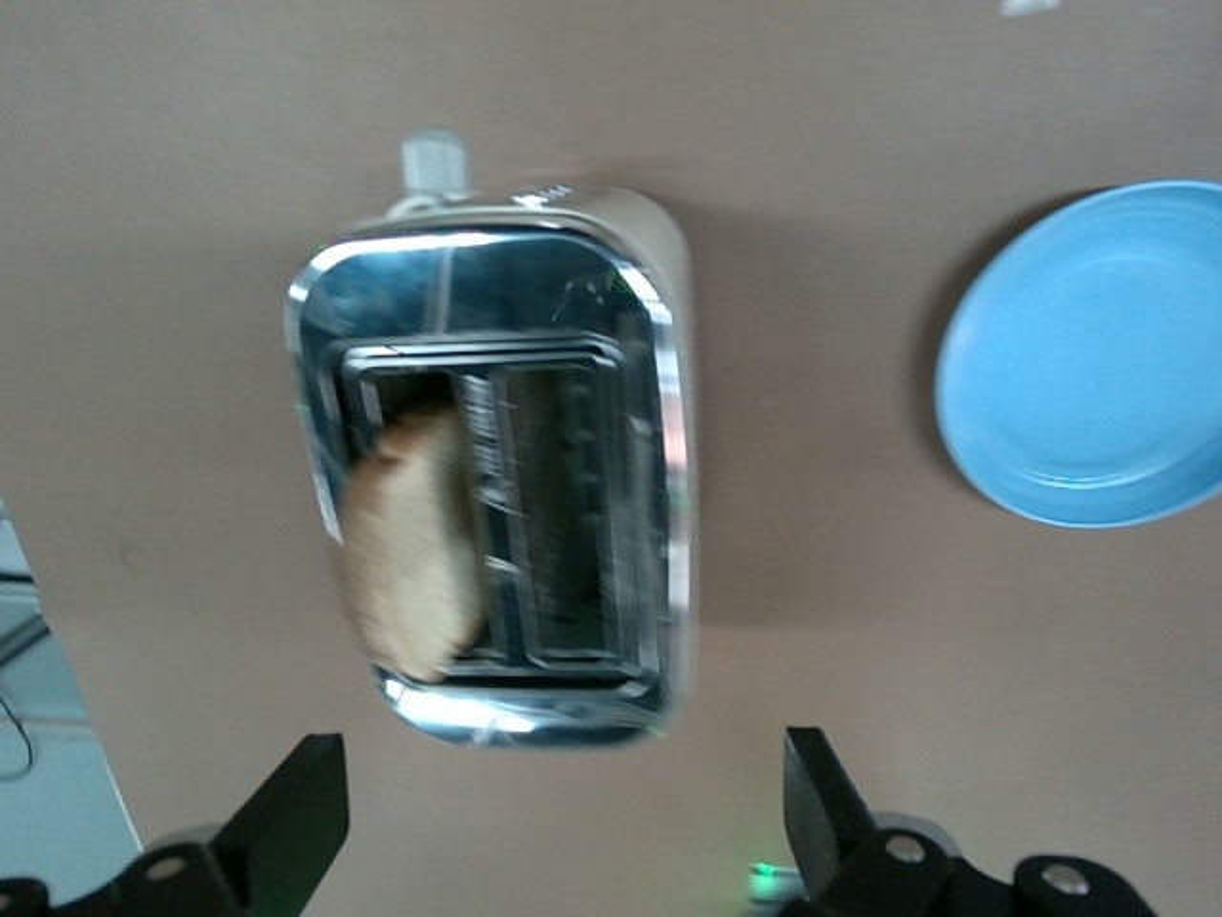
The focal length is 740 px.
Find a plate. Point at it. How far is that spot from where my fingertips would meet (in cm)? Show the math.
Where the fingertips would meet: at (570, 746), depth ≈ 16.4 cm
Plate: at (1079, 362), depth ≈ 42.1 cm
Ahead = object depth - fingertip depth = 42.1 - 16.4 = 25.7 cm
Right of the fingertips ≈ 27.6 cm
Down from the fingertips ≈ -12.2 cm
Distance = √(ahead² + right² + down²) = √(25.7² + 27.6² + (-12.2)²) = 39.6 cm
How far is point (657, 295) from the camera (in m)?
0.265
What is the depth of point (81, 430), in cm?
51.6
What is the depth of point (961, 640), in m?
0.516
